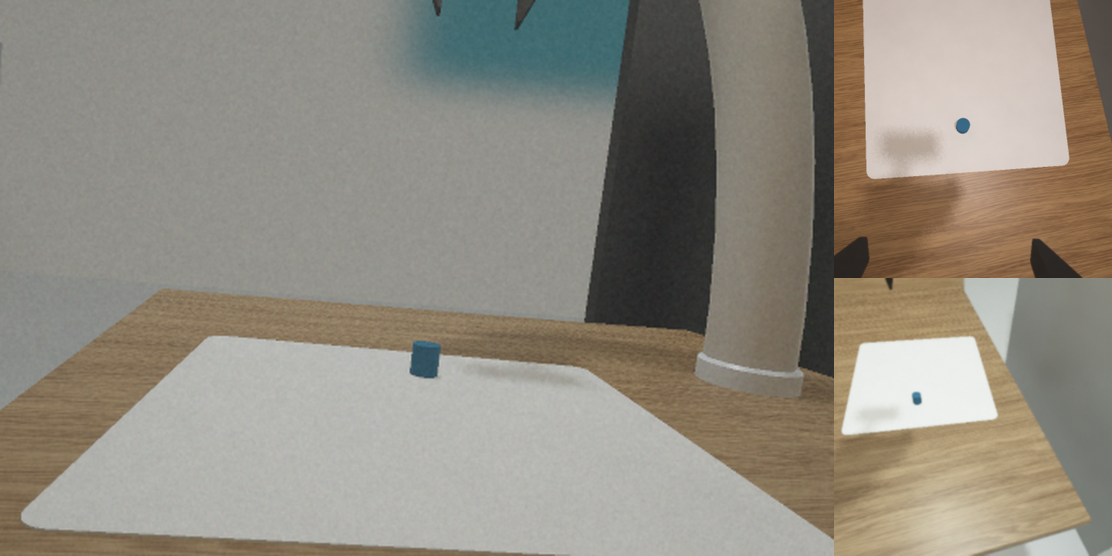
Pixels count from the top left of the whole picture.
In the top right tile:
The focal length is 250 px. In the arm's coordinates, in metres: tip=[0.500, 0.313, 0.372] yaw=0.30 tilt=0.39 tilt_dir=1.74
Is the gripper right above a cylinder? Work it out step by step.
Cylinder: at (962, 125)
Going straight down, the gripper lands at: (950, 191)
Error right in the picture ≈ 0.017 m
Error up in the picture ≈ 0.106 m
Picture right, in the arm's axes = (cos(yaw), sin(yaw)) = (cos(0.30), sin(0.30)) = (0.955, 0.296)
Picture up, in the arm's axes = (-sin(yaw), cos(yaw)) = (-0.296, 0.955)
Move = error right · picture right + error up · picture up = 0.017 · (0.955, 0.296) + 0.106 · (-0.296, 0.955) = (-0.015, 0.106) m
Target = tip + move = (0.500, 0.313) + (-0.015, 0.106) = (0.485, 0.419) m
Distance to move = √((-0.015)² + 0.106²) = 0.107 m
Lined up (within 0.02 m)? 0.107 ≥ 0.02, so no
